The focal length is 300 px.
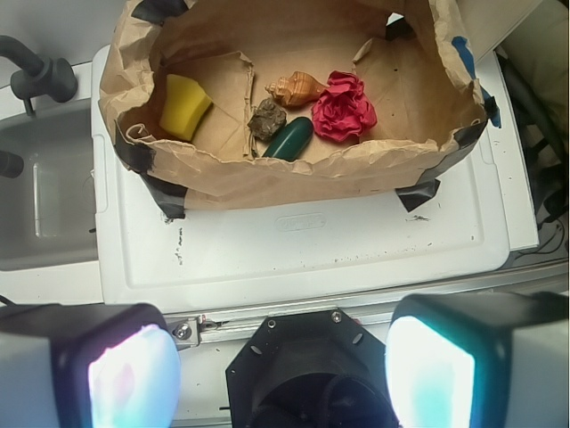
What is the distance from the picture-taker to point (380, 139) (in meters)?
0.29

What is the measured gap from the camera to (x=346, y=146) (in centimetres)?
28.8

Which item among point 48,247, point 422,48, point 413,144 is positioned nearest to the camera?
point 413,144

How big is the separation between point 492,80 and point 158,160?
349mm

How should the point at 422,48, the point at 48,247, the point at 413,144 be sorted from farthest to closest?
the point at 48,247, the point at 422,48, the point at 413,144

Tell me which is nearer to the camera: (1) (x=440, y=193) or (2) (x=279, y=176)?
(2) (x=279, y=176)

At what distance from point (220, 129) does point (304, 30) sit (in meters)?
0.14

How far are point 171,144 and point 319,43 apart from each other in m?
0.23

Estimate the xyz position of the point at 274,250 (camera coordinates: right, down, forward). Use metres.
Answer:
(0.004, 0.031, 0.288)

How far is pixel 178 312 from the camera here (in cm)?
28.6

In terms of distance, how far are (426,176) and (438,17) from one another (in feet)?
0.36

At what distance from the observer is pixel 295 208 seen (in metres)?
0.29

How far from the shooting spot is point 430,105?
27.3cm

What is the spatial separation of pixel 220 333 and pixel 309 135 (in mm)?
208

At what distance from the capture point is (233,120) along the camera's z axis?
29.6 cm

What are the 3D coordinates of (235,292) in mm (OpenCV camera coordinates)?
(-35, 73, 285)

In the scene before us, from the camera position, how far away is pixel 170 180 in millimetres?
188

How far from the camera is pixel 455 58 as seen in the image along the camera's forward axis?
7.12 inches

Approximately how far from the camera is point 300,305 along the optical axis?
0.28 m

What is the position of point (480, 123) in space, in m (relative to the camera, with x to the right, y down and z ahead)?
(0.118, -0.053, 0.158)

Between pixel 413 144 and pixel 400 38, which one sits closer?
pixel 413 144

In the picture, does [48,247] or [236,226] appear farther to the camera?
[48,247]

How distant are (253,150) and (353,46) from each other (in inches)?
6.10
